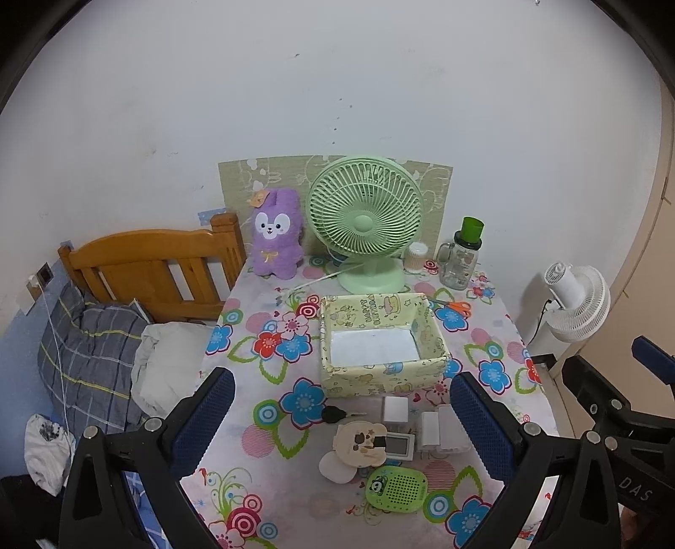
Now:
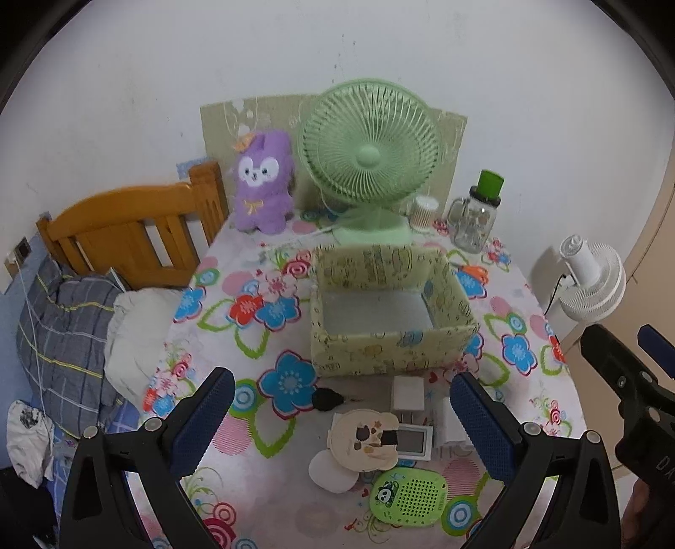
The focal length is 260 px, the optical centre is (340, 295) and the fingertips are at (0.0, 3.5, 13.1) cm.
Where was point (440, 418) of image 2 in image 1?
[420, 428]
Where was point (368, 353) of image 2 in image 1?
[363, 379]
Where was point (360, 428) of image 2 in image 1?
[357, 435]
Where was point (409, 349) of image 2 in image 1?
[393, 376]
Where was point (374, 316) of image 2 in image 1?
[369, 350]
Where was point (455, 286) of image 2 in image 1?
[433, 326]
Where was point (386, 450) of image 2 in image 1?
[377, 451]
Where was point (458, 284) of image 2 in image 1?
[435, 324]
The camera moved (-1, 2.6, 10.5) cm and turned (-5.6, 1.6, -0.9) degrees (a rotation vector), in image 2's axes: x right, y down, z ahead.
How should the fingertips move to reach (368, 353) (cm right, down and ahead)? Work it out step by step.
Same point in image 1: (363, 379)
Lens distortion: small
With the camera's turn undone = (363, 379) rotated by (5.6, -1.6, 0.9) degrees = (354, 352)
Parallax in x = 354 - 368 = -14 px
Pixels from centre = 354 - 340 = 14 px
Depth = (focal length × move right - pixels from centre × move ahead) / parallax = (260 × (-1) - 14 × 10.5) / (-14) = (-260 - 147) / (-14) = -407 / (-14) = 29.1 cm
Right of the camera = (x - centre x) × depth / focal length = (368 - 340) × 29.1 / 260 = 3.1 cm
Down from the camera = (y - centre y) × depth / focal length = (353 - 295) × 29.1 / 260 = 6.5 cm
From the fingertips = (right, down, depth) - fingertips = (3.1, 6.5, 29.1) - (0.0, 3.5, 13.1) = (3.1, 3.0, 16.0) cm
Between the fingers? no
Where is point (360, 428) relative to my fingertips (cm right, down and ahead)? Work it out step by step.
Same point in image 1: (357, 435)
Lens distortion: too large to triangulate
Depth ≈ 26.4 cm
Right of the camera ≈ 2.2 cm
Down from the camera ≈ 14.9 cm
From the fingertips = (right, down, depth) - fingertips = (2.2, 14.9, 26.4) - (0.0, 3.5, 13.1) = (2.2, 11.4, 13.3) cm
Between the fingers? no
